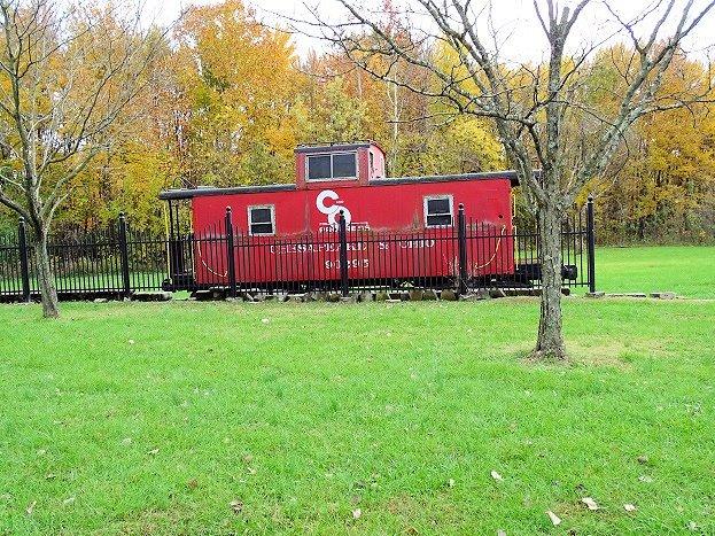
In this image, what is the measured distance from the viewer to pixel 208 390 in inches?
221

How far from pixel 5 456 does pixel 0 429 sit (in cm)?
58

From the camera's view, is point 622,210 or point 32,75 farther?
point 622,210

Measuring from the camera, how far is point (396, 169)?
2919 cm

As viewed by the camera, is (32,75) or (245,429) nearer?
(245,429)

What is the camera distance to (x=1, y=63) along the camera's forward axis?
995cm

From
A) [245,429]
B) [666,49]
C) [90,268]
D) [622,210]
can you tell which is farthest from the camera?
[622,210]

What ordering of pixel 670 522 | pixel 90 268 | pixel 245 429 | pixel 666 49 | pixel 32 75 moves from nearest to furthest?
pixel 670 522 < pixel 245 429 < pixel 666 49 < pixel 32 75 < pixel 90 268

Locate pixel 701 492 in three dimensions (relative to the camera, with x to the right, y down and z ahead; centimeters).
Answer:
(182, 119, 338)

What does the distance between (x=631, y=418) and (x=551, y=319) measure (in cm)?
203

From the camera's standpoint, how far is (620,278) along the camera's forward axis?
695 inches

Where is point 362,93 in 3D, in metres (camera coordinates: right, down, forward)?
(0.22, -8.43, 30.92)

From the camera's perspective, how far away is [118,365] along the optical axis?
668cm

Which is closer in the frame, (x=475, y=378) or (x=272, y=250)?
(x=475, y=378)

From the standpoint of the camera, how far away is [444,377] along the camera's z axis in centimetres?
582

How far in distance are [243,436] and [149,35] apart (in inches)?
389

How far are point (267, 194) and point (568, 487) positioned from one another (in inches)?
446

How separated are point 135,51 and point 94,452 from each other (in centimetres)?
903

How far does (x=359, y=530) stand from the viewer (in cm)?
313

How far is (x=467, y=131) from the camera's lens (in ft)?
94.2

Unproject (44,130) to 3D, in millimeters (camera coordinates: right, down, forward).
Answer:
(-8221, -3613, 16797)

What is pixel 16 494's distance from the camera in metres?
3.62

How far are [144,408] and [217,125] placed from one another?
80.5ft
